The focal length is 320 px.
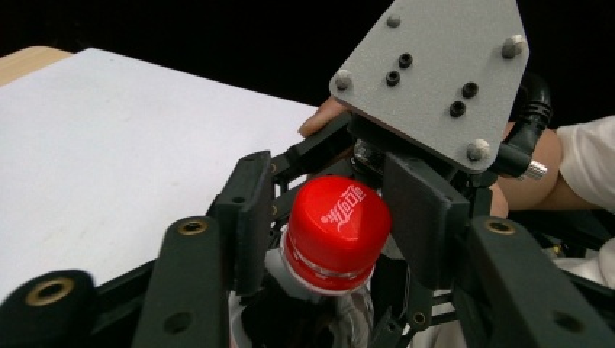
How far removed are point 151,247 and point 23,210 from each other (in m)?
0.12

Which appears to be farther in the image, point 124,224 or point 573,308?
point 124,224

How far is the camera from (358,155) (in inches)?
6.29

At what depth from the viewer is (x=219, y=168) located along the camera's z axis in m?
0.38

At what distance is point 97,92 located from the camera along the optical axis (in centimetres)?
43.0

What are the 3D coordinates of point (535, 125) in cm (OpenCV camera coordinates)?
(8.8, -1.9, 12.0)

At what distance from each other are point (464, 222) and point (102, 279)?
286 mm

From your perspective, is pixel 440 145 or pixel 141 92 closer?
pixel 440 145

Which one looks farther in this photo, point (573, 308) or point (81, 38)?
point (81, 38)

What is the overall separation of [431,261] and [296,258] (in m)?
0.05

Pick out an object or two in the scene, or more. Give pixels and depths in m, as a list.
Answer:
- red cap [334,234]: 0.095 m

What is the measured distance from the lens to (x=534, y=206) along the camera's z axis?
1.206 feet

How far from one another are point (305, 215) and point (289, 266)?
29mm

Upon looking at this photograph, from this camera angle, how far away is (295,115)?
0.51 m

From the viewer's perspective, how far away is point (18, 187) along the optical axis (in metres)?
0.30

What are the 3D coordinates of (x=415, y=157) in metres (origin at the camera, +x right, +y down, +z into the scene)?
(0.037, -0.006, 0.108)

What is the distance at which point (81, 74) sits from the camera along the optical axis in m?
0.45

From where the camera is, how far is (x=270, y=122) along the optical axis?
47.4cm
